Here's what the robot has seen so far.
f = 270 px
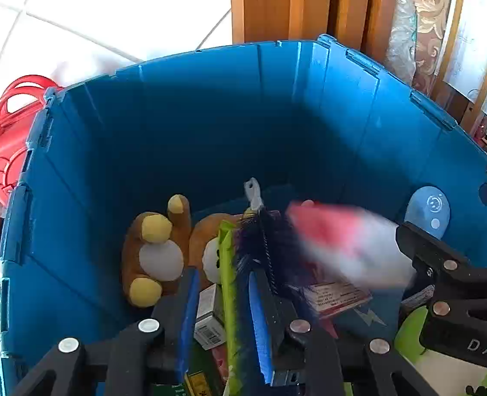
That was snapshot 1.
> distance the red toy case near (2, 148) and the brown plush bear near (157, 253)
37.7 centimeters
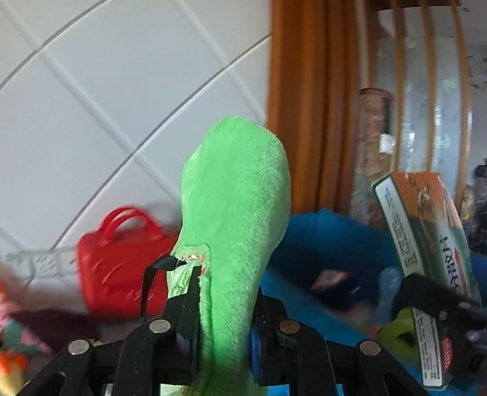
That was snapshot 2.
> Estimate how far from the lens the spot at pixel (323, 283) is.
64.4 centimeters
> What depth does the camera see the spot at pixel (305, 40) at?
84.3 centimeters
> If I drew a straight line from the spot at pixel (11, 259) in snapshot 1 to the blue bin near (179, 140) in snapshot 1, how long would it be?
30.2 centimeters
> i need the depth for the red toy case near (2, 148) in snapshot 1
32.3 centimeters
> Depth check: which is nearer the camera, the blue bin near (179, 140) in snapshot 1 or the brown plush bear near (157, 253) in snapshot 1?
the brown plush bear
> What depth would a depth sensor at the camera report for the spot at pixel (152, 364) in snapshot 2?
5.8 centimeters
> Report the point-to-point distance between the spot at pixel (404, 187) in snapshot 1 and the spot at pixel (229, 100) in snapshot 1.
26.6 centimeters
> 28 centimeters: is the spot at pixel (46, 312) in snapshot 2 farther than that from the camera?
yes
